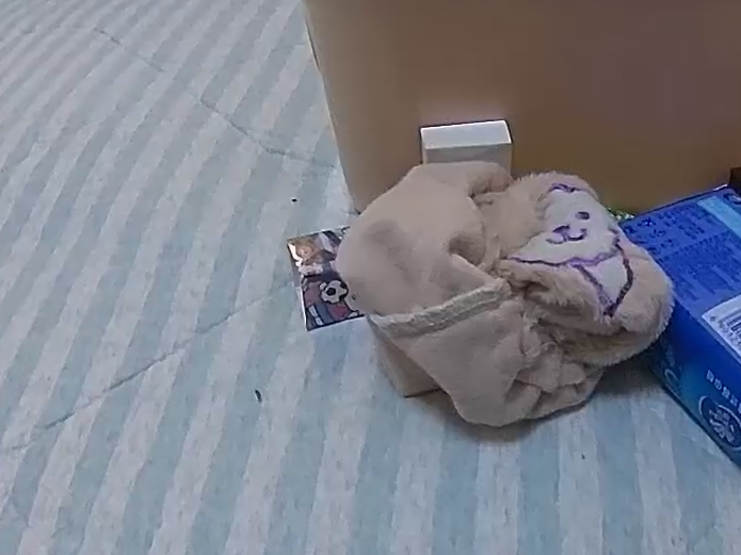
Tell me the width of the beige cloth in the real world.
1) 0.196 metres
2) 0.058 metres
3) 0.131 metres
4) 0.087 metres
4)
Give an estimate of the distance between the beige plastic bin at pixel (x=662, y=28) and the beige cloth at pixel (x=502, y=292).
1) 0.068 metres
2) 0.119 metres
2)
